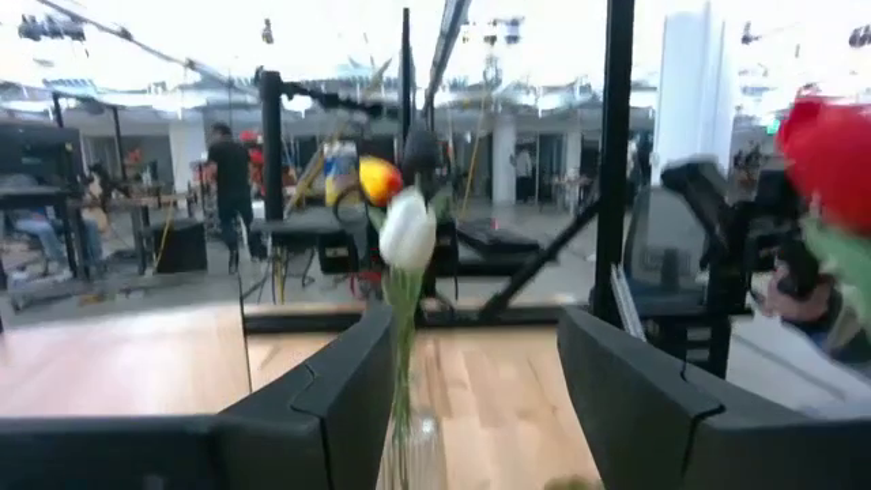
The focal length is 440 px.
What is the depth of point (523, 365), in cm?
62.0
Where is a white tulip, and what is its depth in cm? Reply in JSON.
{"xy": [406, 240], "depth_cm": 27.1}
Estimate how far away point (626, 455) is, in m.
0.07
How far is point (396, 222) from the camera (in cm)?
27.1
